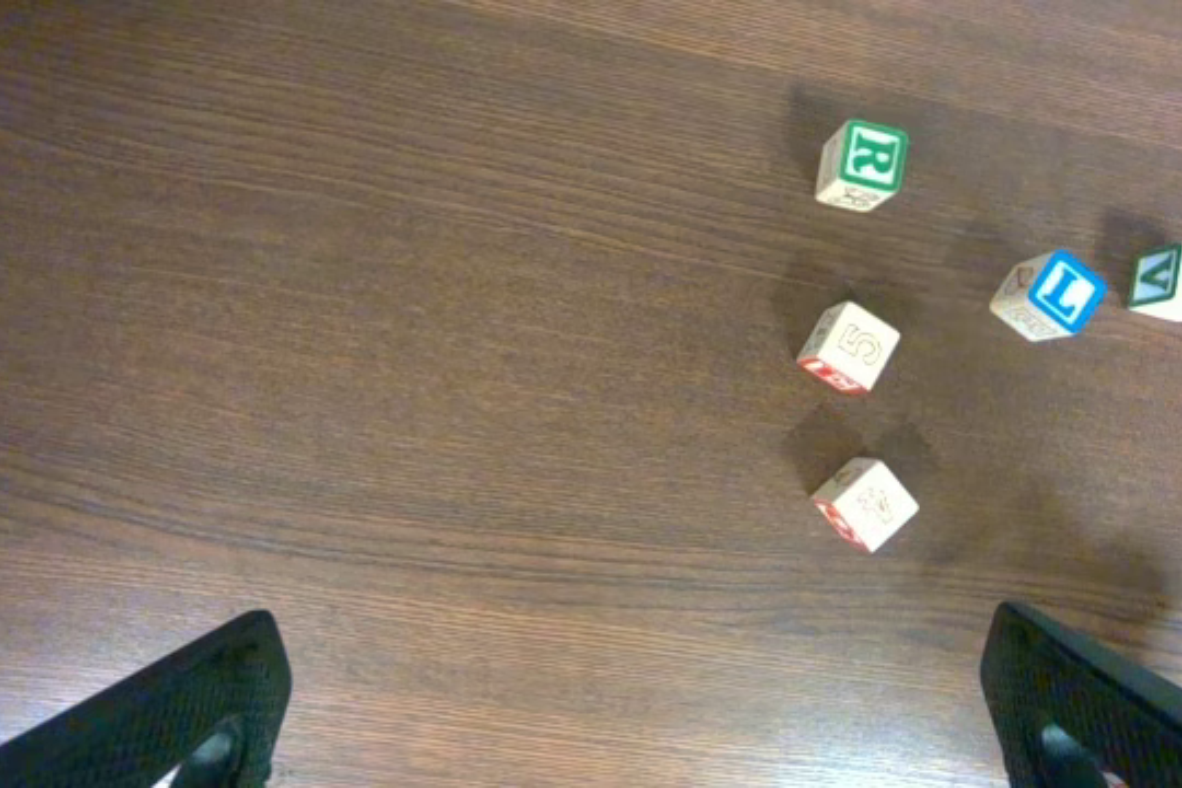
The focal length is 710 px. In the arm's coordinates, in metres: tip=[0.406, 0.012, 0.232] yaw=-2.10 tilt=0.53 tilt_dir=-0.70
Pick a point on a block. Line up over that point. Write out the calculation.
Block: pixel (1049, 294)
Going straight down, the gripper lands at: (587, 502)
Offset right in the picture: about 0.215 m
Offset up in the picture: about 0.100 m
Picture right, in the arm's axes = (cos(yaw), sin(yaw)) = (cos(-2.10), sin(-2.10)) = (-0.505, -0.863)
Picture up, in the arm's axes = (-sin(yaw), cos(yaw)) = (0.863, -0.505)
Move = offset right * picture right + offset up * picture up = 0.215 * (-0.505, -0.863) + 0.100 * (0.863, -0.505) = (-0.022, -0.236) m
New position = tip + move = (0.406, 0.012) + (-0.022, -0.236) = (0.384, -0.224) m
Distance to move = sqrt((-0.022)^2 + (-0.236)^2) = 0.237 m
Lined up already (within 0.02 m)? 0.237 >= 0.02, so no
